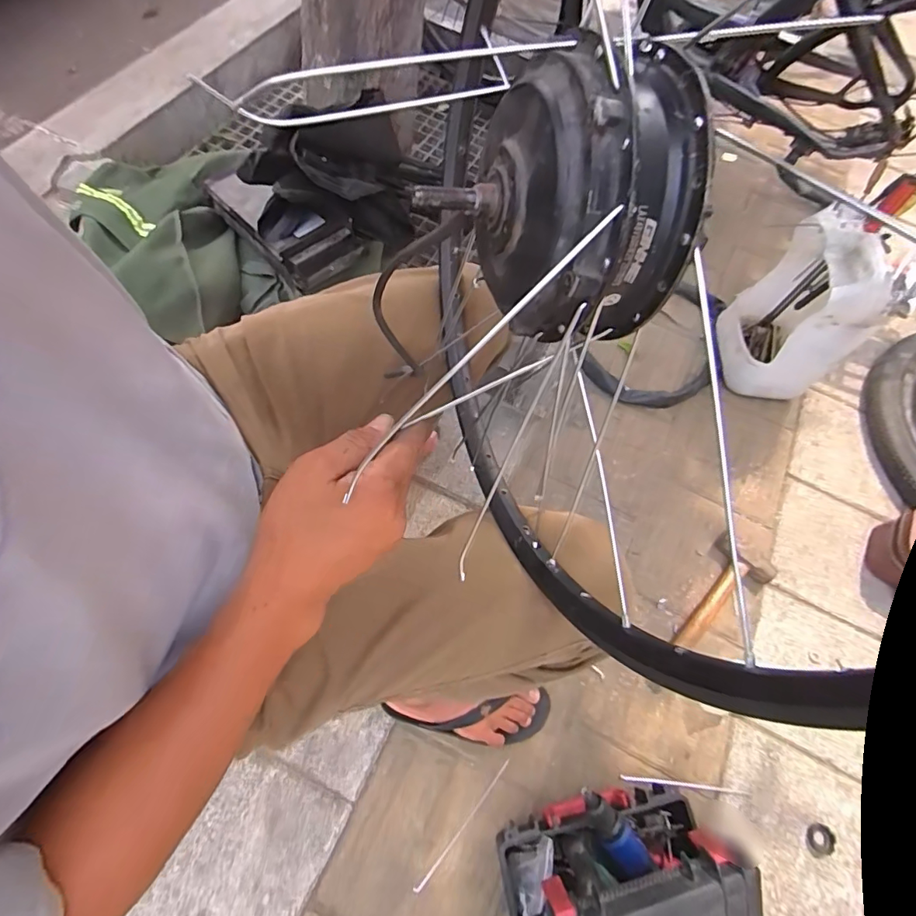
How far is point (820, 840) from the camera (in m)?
0.757
